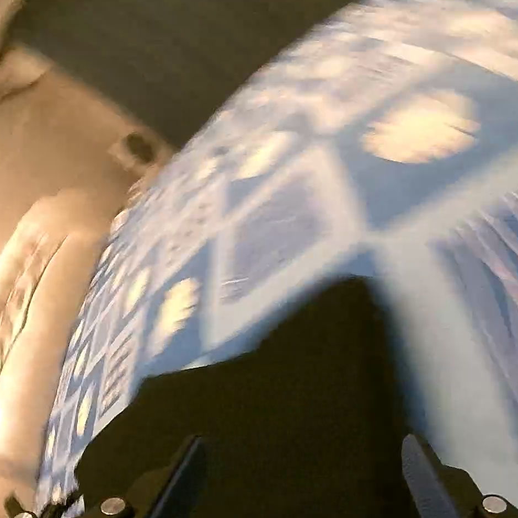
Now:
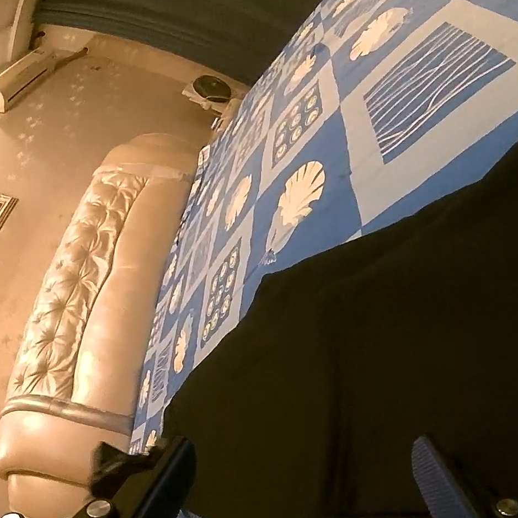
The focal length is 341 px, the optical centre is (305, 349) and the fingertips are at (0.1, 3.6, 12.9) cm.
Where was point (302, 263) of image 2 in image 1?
[170, 375]
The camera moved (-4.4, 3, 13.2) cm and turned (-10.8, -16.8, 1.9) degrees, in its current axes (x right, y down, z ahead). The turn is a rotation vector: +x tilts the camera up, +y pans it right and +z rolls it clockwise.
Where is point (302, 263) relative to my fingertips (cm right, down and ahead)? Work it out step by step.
In image 1: (170, 375)
Lens distortion: too large to triangulate
Depth ~ 28.4 cm
Right of the camera = (x - centre x) * depth / focal length = (302 - 305) * 28.4 / 341 = -0.2 cm
Down from the camera = (y - centre y) * depth / focal length = (263 - 349) * 28.4 / 341 = -7.2 cm
From the fingertips = (right, down, depth) - fingertips = (-0.2, -7.2, 28.4) - (0.1, 3.6, 12.9) = (-0.3, -10.8, 15.5) cm
Between the fingers? no
